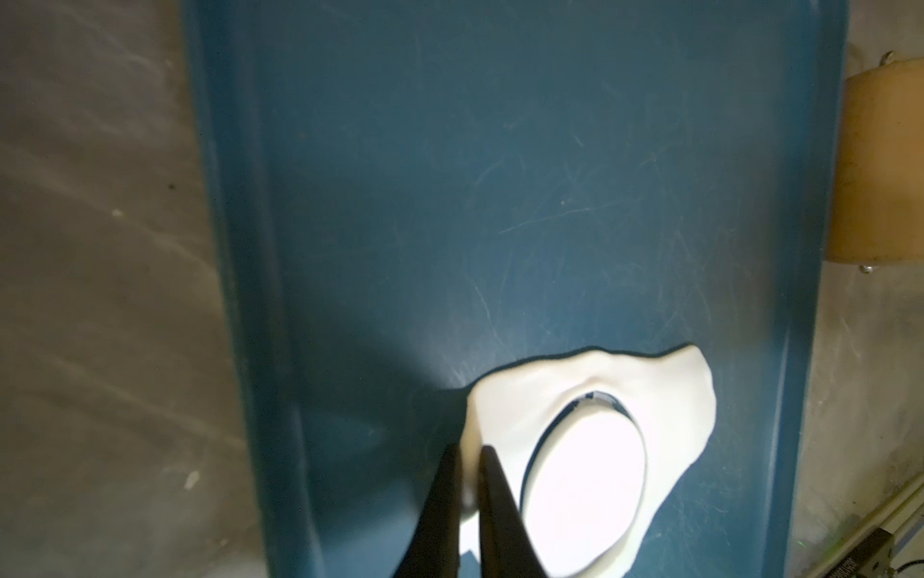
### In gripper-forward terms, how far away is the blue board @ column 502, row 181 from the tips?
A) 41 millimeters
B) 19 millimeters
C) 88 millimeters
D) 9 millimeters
A)

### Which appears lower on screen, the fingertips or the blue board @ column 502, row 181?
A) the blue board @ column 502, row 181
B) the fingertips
B)

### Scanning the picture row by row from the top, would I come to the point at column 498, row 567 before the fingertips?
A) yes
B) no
B)

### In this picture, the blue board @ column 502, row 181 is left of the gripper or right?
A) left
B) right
B)

